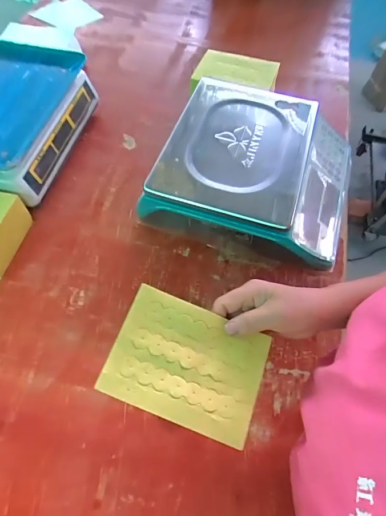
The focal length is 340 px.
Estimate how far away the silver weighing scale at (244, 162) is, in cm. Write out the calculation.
Edge pixels: (164, 144), (347, 194)
Physical size ~ 33.9 cm
Size in the image = sqrt((347 - 164)**2 + (194 - 144)**2) = 190 px
Depth = focal length * physical size / size in the image = 340 * 33.9 / 190 = 60.7 cm
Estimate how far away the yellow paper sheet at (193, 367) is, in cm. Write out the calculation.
Edge pixels: (116, 337), (257, 396)
Physical size ~ 16.3 cm
Size in the image = sqrt((257 - 116)**2 + (396 - 337)**2) = 153 px
Depth = focal length * physical size / size in the image = 340 * 16.3 / 153 = 36.2 cm
